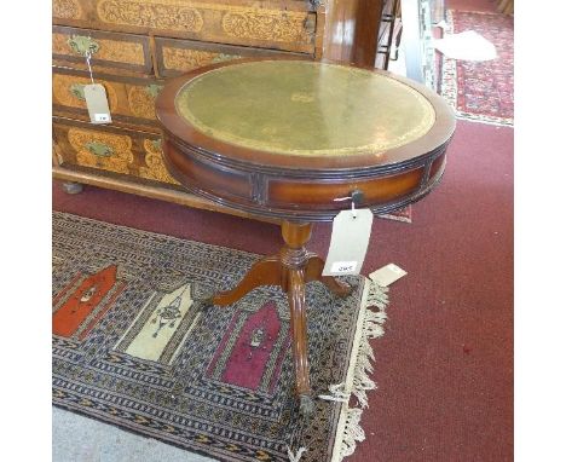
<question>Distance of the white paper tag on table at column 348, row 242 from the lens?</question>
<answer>Approximately 121 centimetres</answer>
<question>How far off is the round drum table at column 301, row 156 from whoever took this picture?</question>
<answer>Approximately 115 centimetres</answer>
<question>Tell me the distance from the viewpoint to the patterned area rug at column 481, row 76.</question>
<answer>Approximately 332 centimetres</answer>
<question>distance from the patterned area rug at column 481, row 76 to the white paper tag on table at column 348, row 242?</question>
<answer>Approximately 239 centimetres</answer>
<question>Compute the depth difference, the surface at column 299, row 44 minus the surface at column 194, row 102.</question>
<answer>Approximately 27 centimetres</answer>
